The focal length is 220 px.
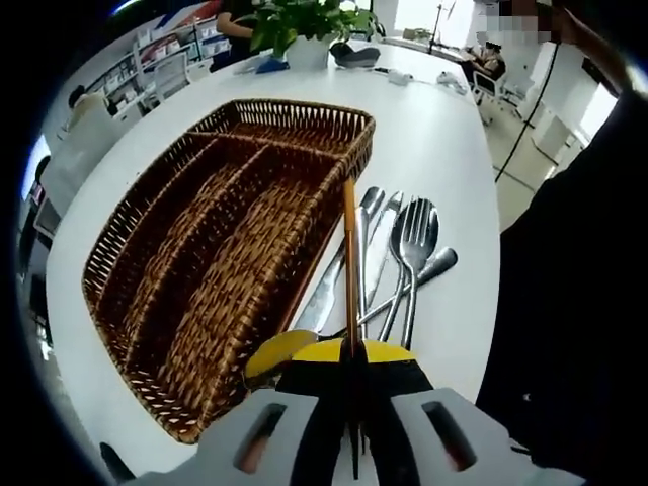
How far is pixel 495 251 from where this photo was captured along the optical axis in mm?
192

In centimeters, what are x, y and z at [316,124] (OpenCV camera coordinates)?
(-3.8, -17.0, 25.3)

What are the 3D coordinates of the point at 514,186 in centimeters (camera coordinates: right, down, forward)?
(143.6, -52.6, 131.5)

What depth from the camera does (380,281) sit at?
173mm

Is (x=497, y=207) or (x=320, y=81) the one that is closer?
(x=497, y=207)

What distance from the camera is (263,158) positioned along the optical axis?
0.189 meters

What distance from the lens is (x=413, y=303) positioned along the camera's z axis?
0.164 meters

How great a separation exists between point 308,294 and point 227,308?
6.9 centimetres

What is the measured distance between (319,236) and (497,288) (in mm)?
181

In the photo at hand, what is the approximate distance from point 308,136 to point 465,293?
10.56 inches

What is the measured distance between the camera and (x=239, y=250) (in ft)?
0.575

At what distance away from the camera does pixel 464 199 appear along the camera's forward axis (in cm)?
22.5

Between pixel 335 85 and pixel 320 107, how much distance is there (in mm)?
259

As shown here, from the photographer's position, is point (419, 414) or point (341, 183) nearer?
point (419, 414)

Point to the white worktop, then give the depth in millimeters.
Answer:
(446, 132), 306 millimeters

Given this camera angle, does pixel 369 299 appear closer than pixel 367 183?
Yes

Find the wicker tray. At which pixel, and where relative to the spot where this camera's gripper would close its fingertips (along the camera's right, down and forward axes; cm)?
(218, 238), offset (-11.3, -6.0, 4.6)

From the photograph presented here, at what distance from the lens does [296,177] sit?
0.702ft

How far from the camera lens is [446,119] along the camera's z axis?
334 millimetres

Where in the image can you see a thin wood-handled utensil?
(349, 258)

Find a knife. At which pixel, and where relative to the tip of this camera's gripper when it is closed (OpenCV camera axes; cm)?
[320, 306], offset (-1.6, -0.6, 3.7)
